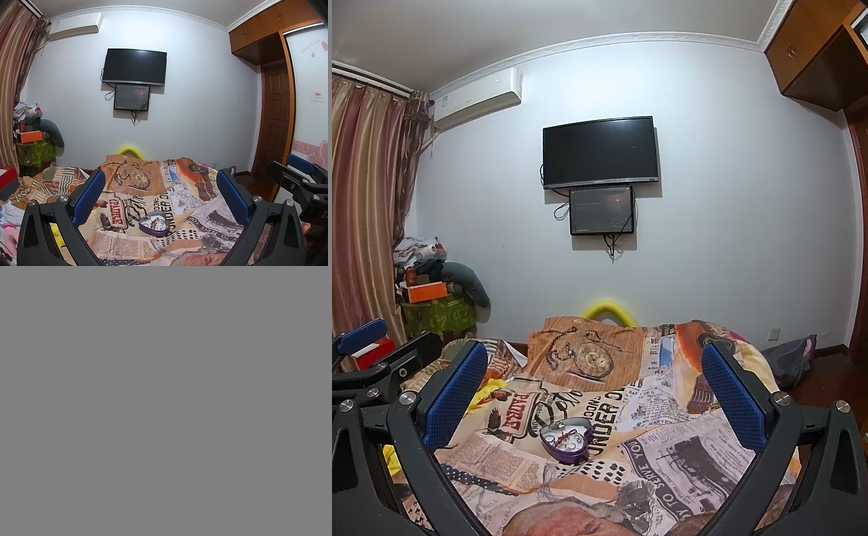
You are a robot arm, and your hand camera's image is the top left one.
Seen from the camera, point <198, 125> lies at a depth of 172 centimeters.
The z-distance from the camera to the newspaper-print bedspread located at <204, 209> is 44 centimeters.
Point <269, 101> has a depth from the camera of 165 centimeters.
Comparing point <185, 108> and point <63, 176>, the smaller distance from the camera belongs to point <63, 176>.
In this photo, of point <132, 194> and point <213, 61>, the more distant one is point <213, 61>.
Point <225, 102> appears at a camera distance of 176 centimeters.
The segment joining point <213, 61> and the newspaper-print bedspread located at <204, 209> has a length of 187 centimeters.
